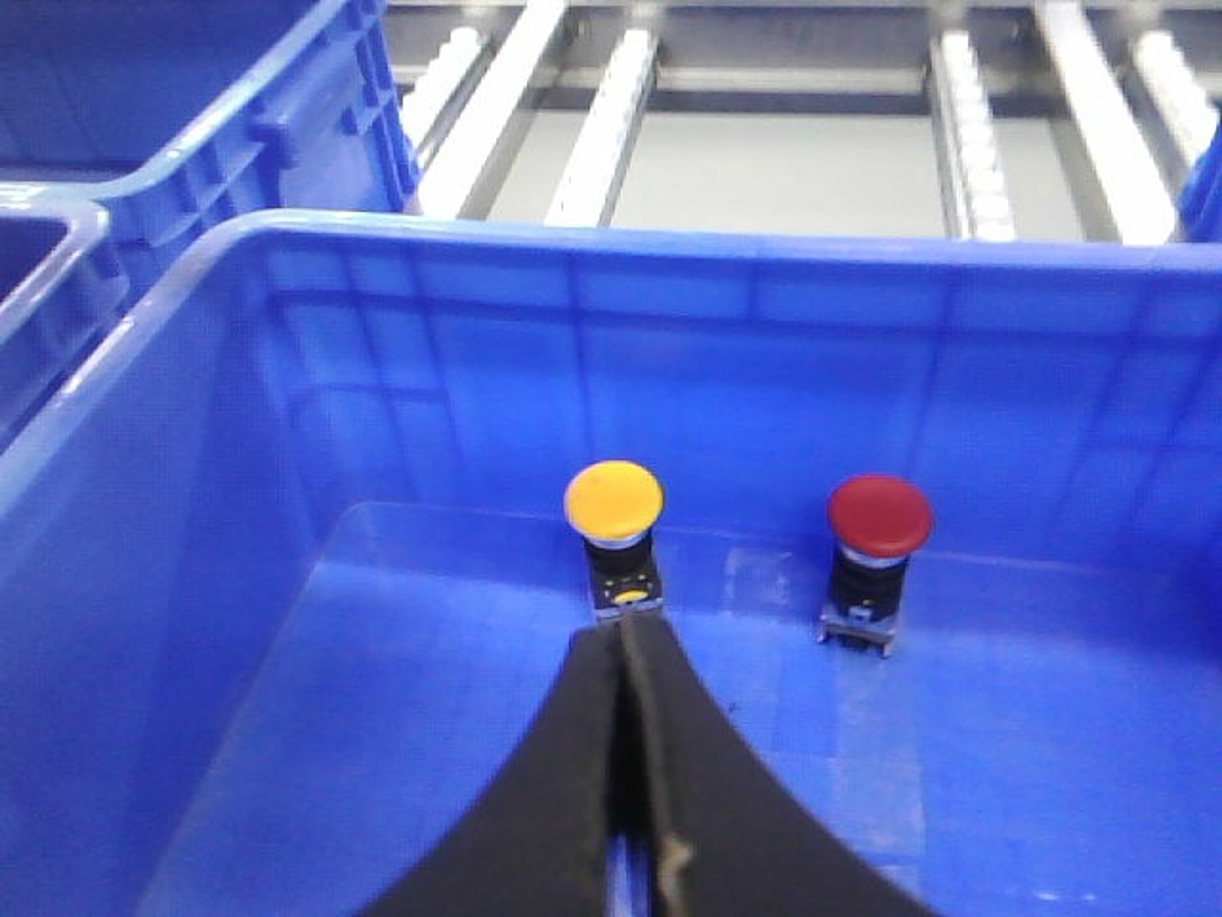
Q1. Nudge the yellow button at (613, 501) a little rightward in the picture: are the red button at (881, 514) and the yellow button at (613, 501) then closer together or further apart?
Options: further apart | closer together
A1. closer together

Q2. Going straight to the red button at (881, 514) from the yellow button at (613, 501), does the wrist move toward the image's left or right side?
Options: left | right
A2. right

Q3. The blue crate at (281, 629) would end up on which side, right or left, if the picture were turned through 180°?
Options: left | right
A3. right

